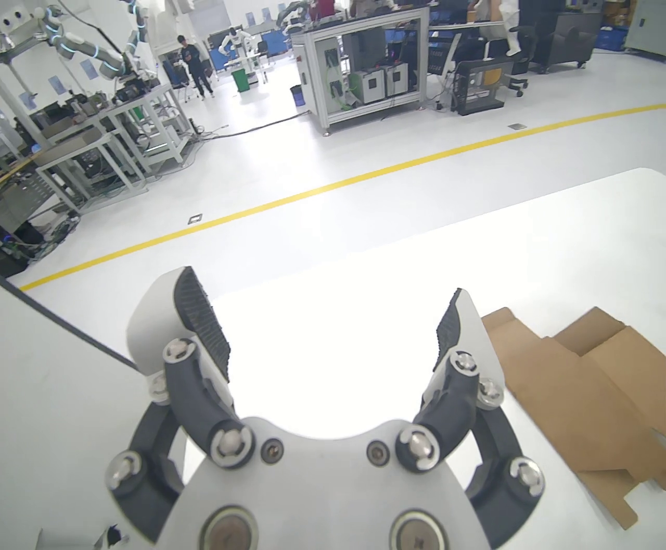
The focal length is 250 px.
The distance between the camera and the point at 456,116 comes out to 2.40 meters.
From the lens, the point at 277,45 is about 6.75 meters away.
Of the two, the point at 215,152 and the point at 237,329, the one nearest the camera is the point at 237,329.
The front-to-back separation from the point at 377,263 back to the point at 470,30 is 1.80 meters.
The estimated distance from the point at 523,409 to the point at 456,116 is 2.97 meters.
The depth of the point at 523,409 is 0.26 meters.
